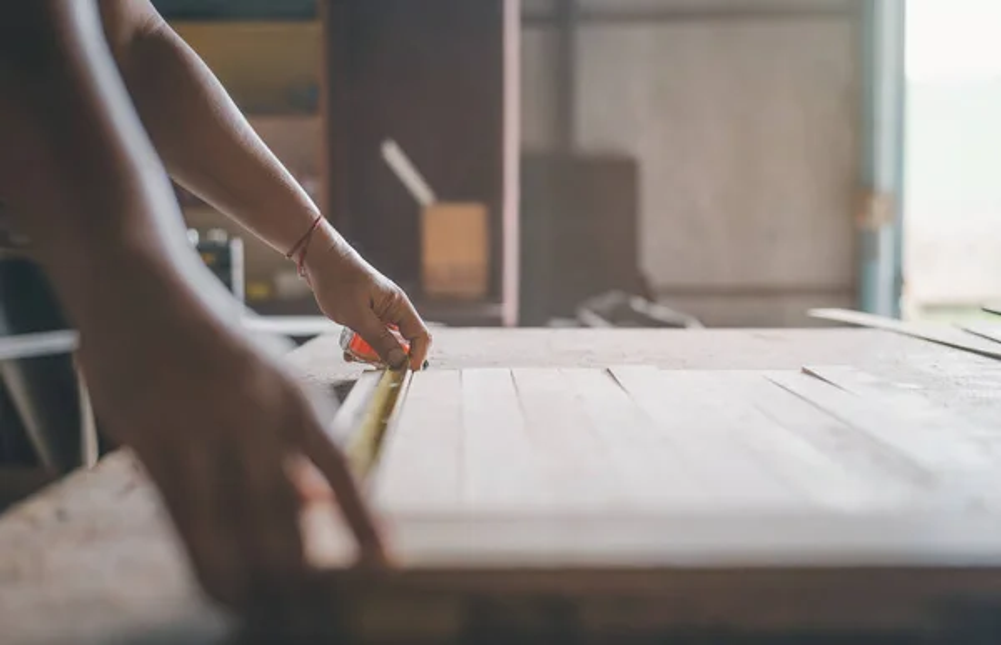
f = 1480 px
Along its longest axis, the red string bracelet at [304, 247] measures 0.06 m.
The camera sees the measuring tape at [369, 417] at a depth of 1.23 m.
